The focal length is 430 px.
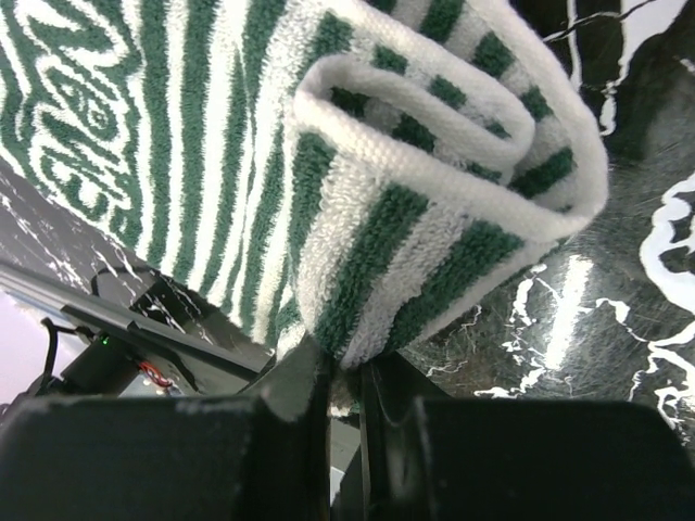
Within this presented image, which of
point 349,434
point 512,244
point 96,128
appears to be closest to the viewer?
point 512,244

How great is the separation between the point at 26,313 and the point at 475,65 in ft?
2.57

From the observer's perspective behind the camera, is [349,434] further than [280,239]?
Yes

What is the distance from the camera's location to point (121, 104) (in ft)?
0.54

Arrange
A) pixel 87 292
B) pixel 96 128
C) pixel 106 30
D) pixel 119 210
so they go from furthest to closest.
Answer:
pixel 87 292 > pixel 119 210 > pixel 96 128 > pixel 106 30

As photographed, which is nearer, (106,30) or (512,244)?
(512,244)

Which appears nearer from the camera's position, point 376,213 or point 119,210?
point 376,213

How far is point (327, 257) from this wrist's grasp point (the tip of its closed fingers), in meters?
0.06

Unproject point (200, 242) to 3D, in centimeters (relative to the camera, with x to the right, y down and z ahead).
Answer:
(-7.3, -1.1, 20.5)

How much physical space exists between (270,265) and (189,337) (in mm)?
246

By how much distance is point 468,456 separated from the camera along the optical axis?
0.106ft

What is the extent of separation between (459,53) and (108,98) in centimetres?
13.9

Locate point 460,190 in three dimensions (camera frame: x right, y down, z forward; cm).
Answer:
(2.1, -1.4, 8.0)

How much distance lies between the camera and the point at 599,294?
0.14 meters

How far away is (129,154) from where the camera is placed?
0.604ft

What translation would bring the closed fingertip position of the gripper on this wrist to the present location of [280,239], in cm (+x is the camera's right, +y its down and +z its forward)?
(-2.5, -2.9, 1.4)

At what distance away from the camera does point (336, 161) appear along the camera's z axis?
0.272ft

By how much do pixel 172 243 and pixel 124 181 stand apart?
0.04 metres

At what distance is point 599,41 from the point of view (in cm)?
9.7

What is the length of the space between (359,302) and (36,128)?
201mm

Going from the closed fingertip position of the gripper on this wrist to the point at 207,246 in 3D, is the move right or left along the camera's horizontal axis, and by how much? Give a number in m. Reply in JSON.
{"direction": "left", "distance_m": 0.067}

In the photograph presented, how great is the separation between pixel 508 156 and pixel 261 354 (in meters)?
0.28

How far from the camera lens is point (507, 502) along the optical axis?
2.9 cm

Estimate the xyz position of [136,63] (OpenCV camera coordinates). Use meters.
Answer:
(-0.075, -0.070, 0.146)

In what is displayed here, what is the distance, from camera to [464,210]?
0.267 feet

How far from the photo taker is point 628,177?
11.4 cm

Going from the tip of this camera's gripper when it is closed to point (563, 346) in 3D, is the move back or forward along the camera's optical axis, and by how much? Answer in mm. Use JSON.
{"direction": "forward", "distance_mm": 21}
